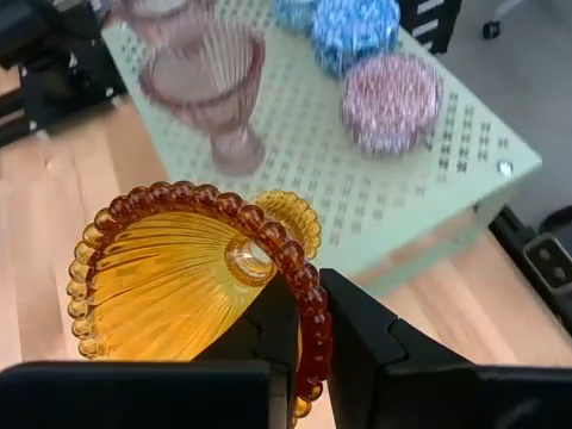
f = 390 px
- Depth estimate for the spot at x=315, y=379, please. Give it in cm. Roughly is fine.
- About 8 cm from the camera.
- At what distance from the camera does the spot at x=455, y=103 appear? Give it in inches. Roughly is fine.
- Its depth is about 11 in.
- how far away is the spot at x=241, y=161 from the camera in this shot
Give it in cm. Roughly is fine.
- Estimated at 26 cm.
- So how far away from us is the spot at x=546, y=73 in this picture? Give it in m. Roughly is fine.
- Looks like 1.42 m.
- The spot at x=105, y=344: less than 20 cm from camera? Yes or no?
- Yes
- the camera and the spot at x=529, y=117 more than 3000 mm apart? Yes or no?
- No
